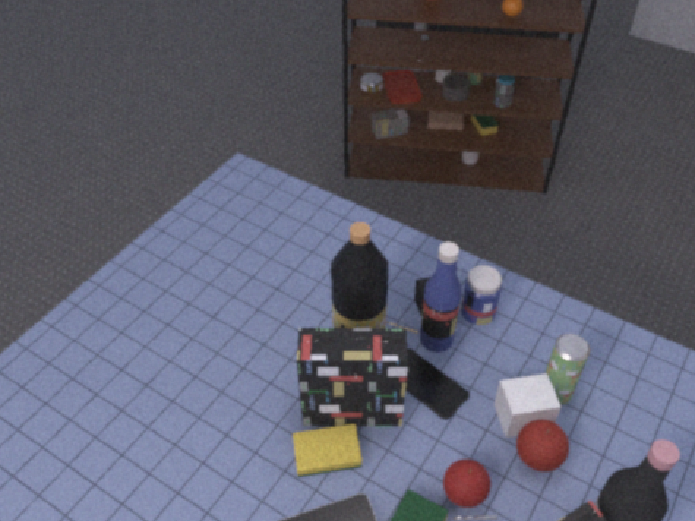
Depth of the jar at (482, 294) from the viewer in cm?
125.2 cm
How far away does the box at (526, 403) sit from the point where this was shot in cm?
112.1 cm
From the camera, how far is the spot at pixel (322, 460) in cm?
111.0 cm
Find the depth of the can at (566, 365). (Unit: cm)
111.4 cm
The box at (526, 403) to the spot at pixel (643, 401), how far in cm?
23.1 cm
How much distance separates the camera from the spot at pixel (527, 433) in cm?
109.4 cm
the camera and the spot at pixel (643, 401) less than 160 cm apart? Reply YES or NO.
YES
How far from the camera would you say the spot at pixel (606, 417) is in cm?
118.4 cm
